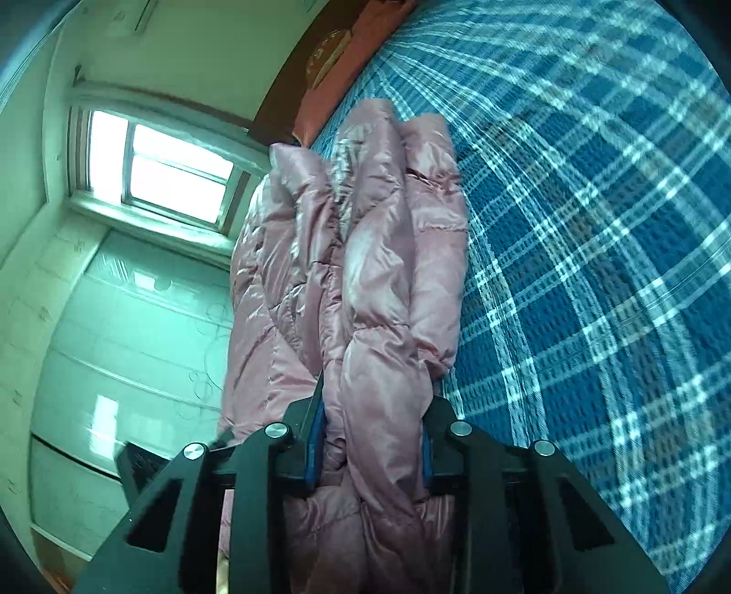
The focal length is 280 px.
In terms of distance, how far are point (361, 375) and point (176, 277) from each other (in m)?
2.926

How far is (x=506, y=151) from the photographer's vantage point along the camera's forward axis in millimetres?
165

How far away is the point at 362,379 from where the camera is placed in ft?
0.305

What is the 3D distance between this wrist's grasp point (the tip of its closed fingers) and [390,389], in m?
0.042

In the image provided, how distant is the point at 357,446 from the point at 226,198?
258.1cm

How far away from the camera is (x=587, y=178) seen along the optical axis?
10.8cm

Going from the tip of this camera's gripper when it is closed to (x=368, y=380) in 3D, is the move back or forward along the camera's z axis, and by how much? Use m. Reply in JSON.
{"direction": "back", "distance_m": 0.037}

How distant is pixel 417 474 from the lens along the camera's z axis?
78mm

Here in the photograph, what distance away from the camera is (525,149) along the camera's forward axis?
0.151m

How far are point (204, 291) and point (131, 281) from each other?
797 mm

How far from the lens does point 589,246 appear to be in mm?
105

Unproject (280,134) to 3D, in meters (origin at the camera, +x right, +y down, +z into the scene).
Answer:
(-0.574, -1.132, 1.532)

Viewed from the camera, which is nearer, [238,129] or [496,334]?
[496,334]

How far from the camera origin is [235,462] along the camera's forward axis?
6.5 centimetres

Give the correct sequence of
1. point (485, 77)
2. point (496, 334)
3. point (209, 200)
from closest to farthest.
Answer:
point (496, 334) < point (485, 77) < point (209, 200)

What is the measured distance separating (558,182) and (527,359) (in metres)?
0.104

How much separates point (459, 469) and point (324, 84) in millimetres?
1444

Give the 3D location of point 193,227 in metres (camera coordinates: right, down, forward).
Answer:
(-1.710, -0.790, 2.307)

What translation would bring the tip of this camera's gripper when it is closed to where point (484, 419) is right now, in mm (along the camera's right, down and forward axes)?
(59, 22, 2)

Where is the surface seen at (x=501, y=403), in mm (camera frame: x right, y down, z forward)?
(67, 48, 127)

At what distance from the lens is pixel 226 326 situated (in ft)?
8.022

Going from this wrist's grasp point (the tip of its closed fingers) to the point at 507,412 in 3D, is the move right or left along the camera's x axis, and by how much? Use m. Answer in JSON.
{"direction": "right", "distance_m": 0.068}

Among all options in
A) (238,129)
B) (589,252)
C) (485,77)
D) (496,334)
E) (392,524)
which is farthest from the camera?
(238,129)

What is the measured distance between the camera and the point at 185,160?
5.898 ft

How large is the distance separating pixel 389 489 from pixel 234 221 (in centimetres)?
270.7

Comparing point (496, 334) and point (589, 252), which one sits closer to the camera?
point (589, 252)
